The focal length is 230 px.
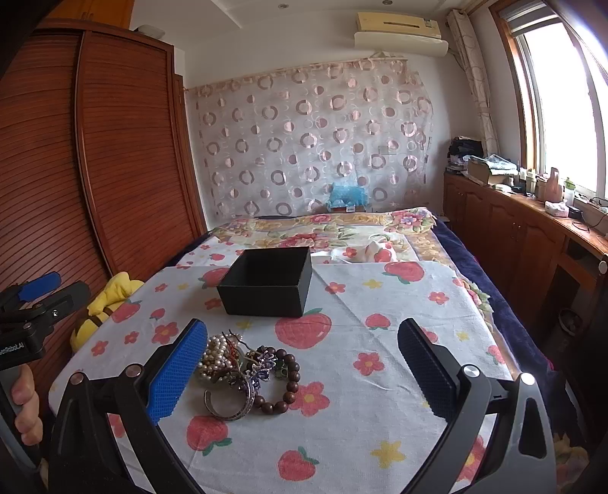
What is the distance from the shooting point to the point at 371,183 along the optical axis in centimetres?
206.2

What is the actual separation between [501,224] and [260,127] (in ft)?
7.000

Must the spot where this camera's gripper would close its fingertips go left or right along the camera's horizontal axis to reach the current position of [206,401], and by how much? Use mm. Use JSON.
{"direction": "left", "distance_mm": 109}

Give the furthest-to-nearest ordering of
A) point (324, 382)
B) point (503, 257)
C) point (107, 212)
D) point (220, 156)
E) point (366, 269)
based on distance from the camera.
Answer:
point (220, 156) > point (503, 257) > point (107, 212) > point (366, 269) > point (324, 382)

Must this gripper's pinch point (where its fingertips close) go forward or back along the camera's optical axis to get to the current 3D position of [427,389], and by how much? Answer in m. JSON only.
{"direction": "back", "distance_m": 0.061}

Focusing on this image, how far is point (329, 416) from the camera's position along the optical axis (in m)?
0.194

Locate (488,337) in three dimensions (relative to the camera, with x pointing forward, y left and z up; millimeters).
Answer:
(231, -255, -111)

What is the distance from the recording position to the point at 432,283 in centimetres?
36.5

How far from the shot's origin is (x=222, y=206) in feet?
7.690

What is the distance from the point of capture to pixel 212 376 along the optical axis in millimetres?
239

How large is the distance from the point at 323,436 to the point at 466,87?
107.44 inches

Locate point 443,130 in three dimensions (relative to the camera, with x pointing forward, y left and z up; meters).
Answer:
(1.691, -1.336, 1.195)

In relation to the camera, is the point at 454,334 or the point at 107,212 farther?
the point at 107,212

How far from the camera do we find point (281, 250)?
16.91 inches

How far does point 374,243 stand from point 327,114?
60.00 inches

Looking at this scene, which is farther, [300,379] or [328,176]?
[328,176]

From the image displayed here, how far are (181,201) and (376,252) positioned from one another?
45.51 inches

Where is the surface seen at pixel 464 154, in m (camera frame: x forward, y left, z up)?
(1.546, -1.426, 0.898)

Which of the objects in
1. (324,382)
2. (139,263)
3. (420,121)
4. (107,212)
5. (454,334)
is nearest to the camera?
(324,382)

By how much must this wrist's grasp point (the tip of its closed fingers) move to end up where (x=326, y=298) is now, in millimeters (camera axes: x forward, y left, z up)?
(245, -37, -32)

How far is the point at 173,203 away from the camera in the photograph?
1206mm

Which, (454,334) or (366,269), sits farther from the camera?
(366,269)

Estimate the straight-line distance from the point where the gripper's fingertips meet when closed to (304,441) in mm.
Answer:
145

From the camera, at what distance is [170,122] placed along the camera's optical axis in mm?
1086

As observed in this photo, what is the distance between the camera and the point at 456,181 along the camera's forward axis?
5.438 ft

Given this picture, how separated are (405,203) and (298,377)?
2182 millimetres

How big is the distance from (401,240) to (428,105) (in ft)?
5.001
